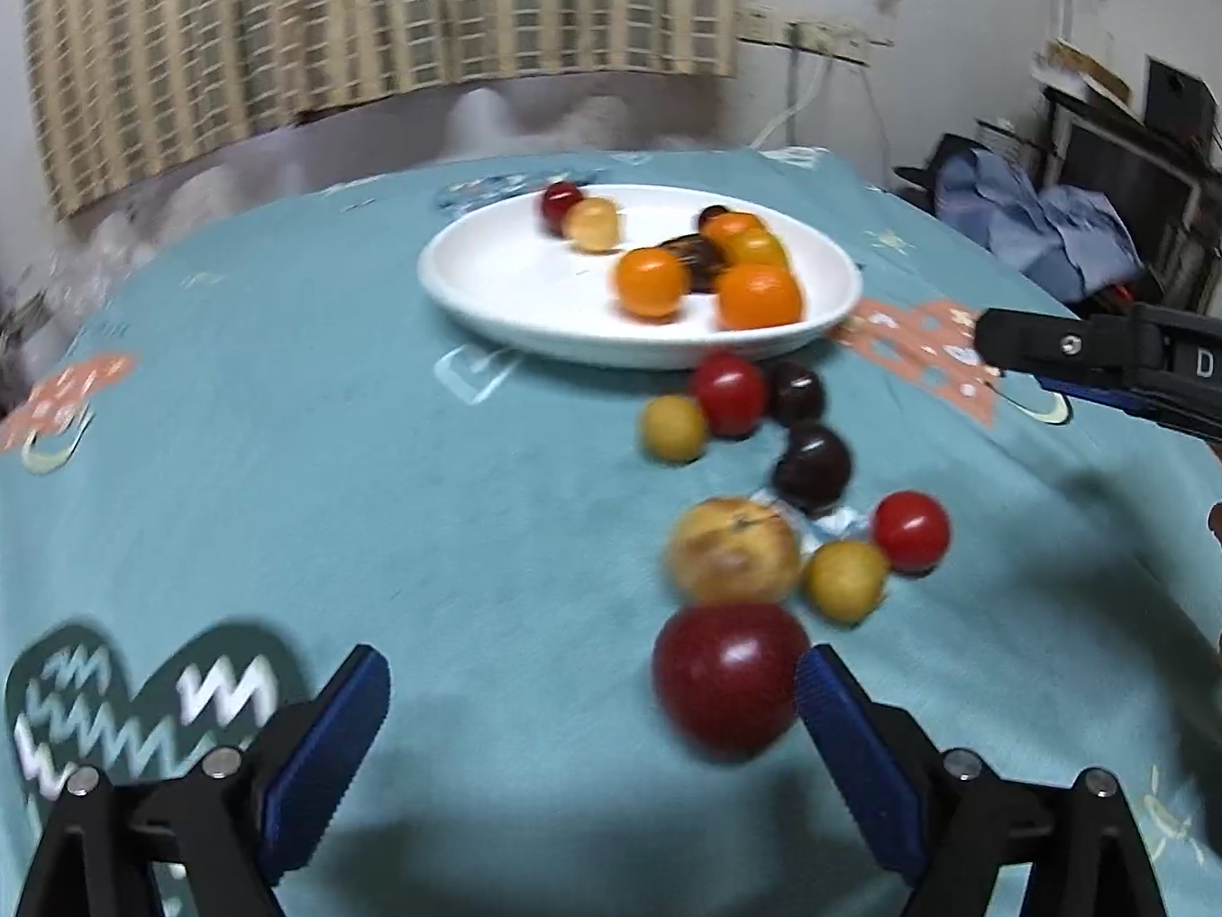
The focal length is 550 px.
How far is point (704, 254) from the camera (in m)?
0.30
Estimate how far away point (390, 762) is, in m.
0.13
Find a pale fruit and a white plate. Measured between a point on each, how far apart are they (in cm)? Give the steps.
Pale fruit: at (733, 553), depth ~ 15.1 cm
White plate: at (517, 284), depth ~ 31.7 cm
Difference in the image plane ~ 16.7 cm
Depth difference = 31.7 - 15.1 = 16.6 cm
Straight-line distance = sqrt(difference in the image plane**2 + depth difference**2) = sqrt(16.7**2 + 16.6**2) = 23.5 cm
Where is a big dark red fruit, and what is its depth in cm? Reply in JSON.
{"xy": [723, 666], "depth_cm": 12.0}
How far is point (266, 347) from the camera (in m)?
0.28
